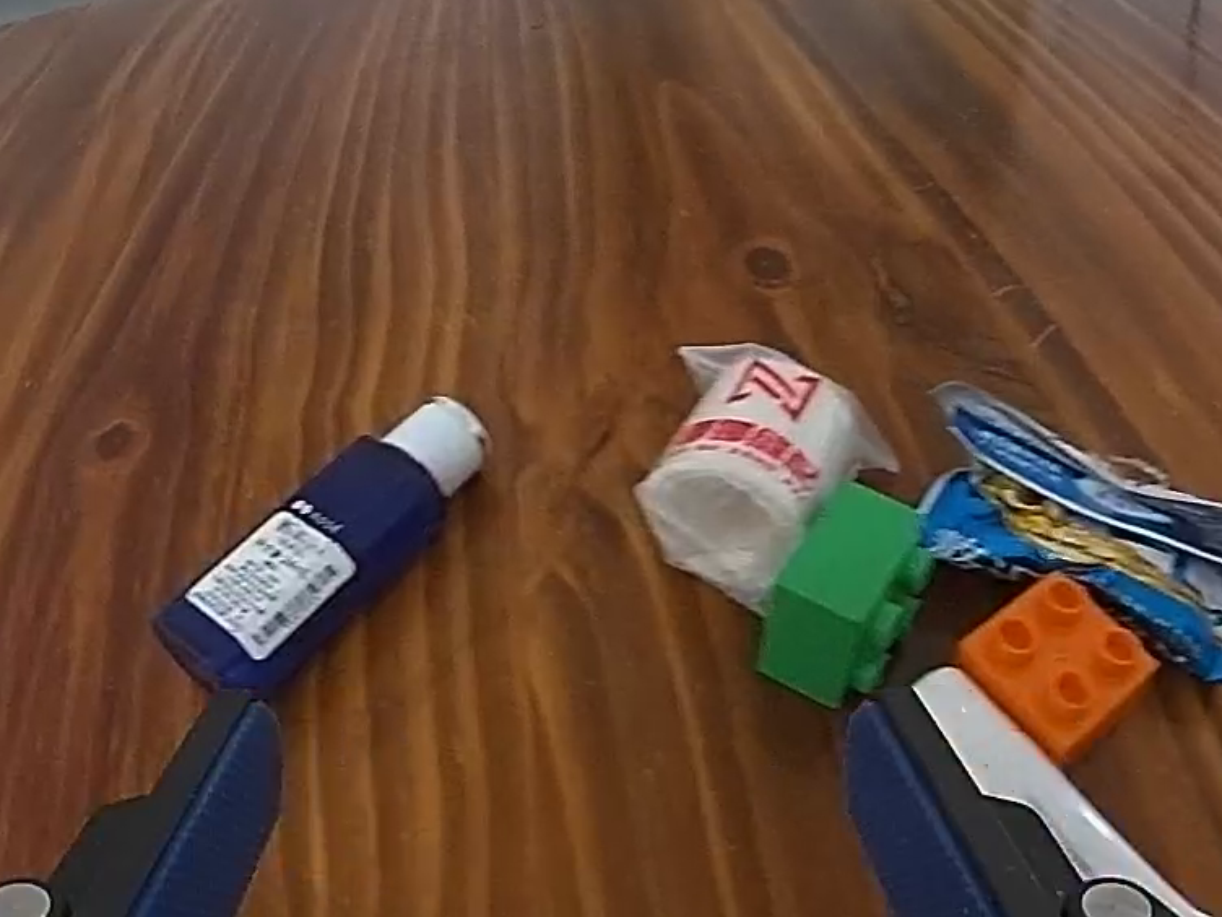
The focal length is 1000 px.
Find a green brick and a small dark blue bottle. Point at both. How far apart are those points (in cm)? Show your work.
Green brick: pixel (847, 595), depth ≈ 17.7 cm
Small dark blue bottle: pixel (350, 529), depth ≈ 21.1 cm
Offset in the image plane ≈ 9.8 cm
Depth offset = 21.1 − 17.7 = 3.4 cm
Distance = √(offset in the image plane² + depth offset²) = √(9.8² + 3.4²) = 10.4 cm
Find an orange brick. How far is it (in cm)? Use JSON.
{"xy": [1055, 662], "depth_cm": 17.5}
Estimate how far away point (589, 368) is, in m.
0.28
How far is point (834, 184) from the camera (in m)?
0.34
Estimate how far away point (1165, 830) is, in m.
0.16
